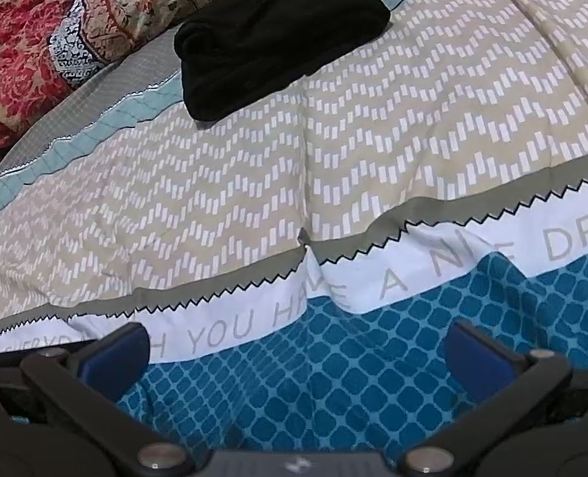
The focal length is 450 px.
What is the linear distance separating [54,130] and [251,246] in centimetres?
55.1

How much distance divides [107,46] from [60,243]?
1.443 feet

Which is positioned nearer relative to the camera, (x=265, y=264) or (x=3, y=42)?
(x=265, y=264)

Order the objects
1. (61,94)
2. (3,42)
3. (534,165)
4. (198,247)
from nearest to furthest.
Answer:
(534,165), (198,247), (61,94), (3,42)

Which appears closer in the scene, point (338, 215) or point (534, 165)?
point (534, 165)

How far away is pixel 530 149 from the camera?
0.773 feet

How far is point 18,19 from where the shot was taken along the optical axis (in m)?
0.883

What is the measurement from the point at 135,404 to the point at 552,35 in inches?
15.03

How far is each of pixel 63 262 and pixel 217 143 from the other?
7.40 inches

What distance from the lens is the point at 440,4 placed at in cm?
36.7

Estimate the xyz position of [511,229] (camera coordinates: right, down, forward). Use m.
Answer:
(0.114, -0.004, 0.219)

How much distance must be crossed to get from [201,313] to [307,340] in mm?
100

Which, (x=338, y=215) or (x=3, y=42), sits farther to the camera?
(x=3, y=42)

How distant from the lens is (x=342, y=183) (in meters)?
0.303

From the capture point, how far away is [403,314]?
217 mm

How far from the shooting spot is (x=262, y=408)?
0.695 ft

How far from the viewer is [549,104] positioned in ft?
0.811

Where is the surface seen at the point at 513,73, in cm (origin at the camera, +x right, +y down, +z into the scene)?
(15.3, -11.3, 27.4)

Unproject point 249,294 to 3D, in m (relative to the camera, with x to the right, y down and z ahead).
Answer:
(-0.028, 0.035, 0.282)

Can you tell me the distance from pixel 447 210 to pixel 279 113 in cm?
20.6

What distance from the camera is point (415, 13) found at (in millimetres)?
381

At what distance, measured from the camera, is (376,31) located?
39.4 centimetres

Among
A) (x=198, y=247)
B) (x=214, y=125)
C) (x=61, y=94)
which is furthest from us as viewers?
(x=61, y=94)
